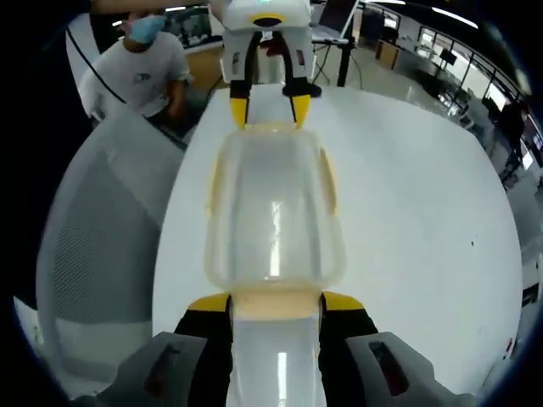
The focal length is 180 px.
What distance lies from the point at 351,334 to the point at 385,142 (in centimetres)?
38.0

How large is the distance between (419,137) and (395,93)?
261.2cm

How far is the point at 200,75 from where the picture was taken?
132.9cm

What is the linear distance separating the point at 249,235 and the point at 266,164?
0.281 ft

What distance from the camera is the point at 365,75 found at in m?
2.02

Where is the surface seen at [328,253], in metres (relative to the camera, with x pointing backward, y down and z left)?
(-0.180, 0.047, -0.057)

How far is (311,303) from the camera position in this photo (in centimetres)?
10.7

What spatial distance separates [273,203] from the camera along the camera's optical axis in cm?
19.5

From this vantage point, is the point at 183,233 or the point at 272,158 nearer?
the point at 272,158

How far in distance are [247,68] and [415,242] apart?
33.0cm

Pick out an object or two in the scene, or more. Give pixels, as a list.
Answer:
- white tee [144,68]

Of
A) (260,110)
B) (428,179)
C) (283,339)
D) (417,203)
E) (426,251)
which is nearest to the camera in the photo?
(283,339)

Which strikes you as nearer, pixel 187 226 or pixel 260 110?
pixel 187 226

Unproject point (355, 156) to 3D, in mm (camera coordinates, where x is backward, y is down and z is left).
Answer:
(-290, -95, -146)

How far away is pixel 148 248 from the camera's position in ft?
0.77

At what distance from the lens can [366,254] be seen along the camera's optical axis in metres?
0.21

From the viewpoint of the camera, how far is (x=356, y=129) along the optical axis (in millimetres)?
328

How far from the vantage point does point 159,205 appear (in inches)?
10.42
